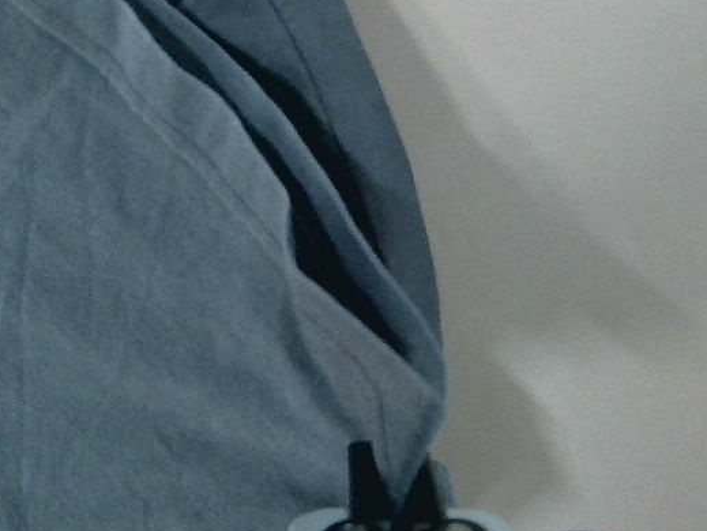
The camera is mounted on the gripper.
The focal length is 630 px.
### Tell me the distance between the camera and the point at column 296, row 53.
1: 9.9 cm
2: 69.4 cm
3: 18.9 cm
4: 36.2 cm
3: 18.9 cm

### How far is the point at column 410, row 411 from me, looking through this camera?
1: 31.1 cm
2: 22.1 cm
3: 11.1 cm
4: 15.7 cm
4: 15.7 cm

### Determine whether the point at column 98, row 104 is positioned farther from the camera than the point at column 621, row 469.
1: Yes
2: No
1: Yes

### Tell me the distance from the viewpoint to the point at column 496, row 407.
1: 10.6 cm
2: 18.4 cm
2: 18.4 cm

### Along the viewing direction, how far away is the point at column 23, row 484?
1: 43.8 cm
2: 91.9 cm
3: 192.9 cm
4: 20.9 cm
4: 20.9 cm

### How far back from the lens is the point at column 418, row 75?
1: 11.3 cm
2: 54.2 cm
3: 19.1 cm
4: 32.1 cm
3: 19.1 cm

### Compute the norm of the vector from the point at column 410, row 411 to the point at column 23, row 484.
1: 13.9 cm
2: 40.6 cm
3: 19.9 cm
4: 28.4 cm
1: 13.9 cm

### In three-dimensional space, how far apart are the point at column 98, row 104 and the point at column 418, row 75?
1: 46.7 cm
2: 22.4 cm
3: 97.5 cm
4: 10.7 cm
4: 10.7 cm

